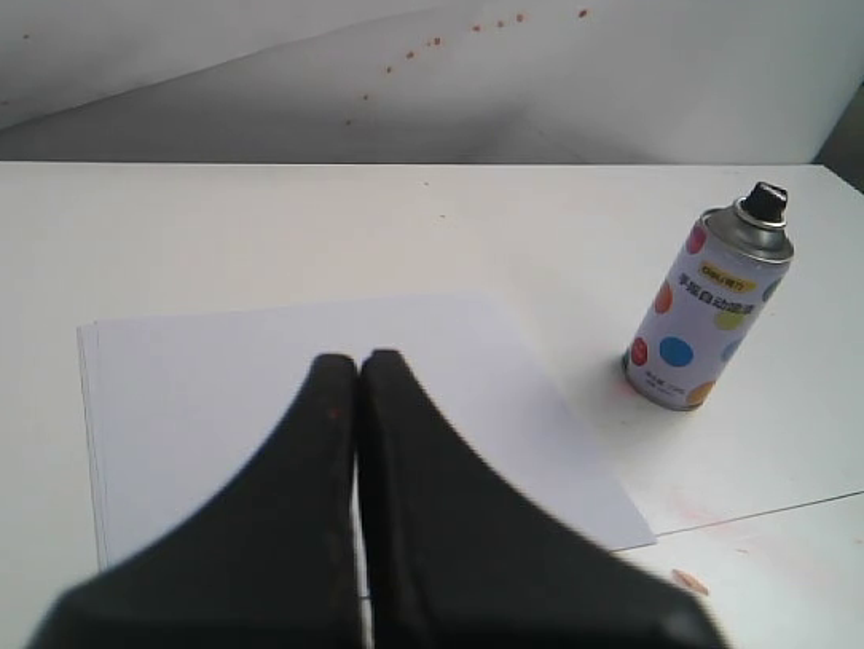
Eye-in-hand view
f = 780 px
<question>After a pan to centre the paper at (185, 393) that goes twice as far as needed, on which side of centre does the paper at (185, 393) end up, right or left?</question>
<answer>Right</answer>
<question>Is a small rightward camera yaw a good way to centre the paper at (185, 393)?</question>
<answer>No</answer>
